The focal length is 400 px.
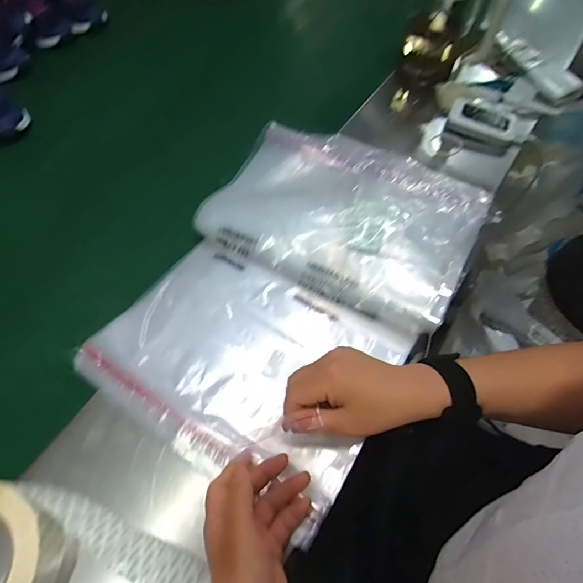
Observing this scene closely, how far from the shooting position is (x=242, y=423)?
389 mm

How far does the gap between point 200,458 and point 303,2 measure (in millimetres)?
1031

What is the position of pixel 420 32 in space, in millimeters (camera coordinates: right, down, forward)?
(206, -415, 642)

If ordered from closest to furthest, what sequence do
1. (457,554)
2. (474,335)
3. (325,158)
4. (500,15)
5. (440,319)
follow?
(457,554)
(440,319)
(325,158)
(500,15)
(474,335)

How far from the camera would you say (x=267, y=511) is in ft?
1.11

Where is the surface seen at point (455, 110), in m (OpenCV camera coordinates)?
(0.243, -0.267, 0.594)

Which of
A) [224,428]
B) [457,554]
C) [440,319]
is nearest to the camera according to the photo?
[457,554]

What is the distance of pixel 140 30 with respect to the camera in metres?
0.74

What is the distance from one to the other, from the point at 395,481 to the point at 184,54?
2.513ft

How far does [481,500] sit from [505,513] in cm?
17.1

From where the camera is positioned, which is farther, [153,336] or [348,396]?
[153,336]

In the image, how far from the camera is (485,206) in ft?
1.65

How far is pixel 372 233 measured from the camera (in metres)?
0.44

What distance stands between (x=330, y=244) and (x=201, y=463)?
0.864ft

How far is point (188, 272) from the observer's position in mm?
481

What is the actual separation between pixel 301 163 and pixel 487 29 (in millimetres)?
406

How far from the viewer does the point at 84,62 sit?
2.471 feet

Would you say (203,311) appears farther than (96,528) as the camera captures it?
Yes

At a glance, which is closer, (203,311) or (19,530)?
(19,530)

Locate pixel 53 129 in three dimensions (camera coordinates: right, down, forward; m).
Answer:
(-0.473, -0.322, 0.777)

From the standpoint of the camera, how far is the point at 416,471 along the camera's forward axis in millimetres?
442

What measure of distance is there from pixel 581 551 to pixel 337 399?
0.16 metres

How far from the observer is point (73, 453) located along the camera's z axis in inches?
14.82
